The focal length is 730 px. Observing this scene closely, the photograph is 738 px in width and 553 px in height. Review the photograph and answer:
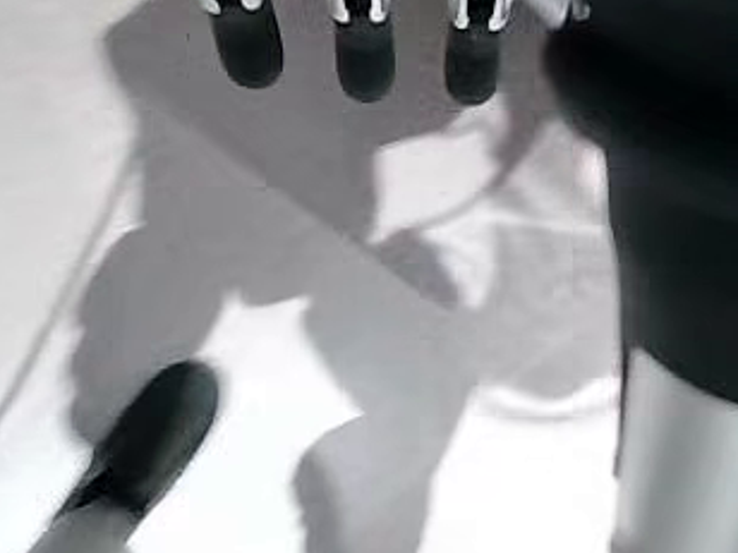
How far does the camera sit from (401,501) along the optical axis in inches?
26.01

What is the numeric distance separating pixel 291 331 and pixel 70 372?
0.176 m

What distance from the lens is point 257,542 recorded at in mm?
624

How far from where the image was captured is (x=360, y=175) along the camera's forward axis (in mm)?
660

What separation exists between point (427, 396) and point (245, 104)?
0.306m

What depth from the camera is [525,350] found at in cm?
69.9

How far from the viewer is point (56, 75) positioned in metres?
0.598

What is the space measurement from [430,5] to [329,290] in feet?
0.916

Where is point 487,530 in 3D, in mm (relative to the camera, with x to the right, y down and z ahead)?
(111, 235, 682)

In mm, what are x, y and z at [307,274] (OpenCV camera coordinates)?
(-54, -7, 645)

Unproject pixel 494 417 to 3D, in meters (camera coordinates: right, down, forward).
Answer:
(0.120, 0.130, 0.689)

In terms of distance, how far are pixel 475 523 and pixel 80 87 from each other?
0.511 m

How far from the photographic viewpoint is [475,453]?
68.3cm

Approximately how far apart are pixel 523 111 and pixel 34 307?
46.4 centimetres

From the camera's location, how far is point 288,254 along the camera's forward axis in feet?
2.104

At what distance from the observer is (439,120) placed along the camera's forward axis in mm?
680

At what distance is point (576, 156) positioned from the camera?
716 mm

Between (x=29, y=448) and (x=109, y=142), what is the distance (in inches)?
9.77
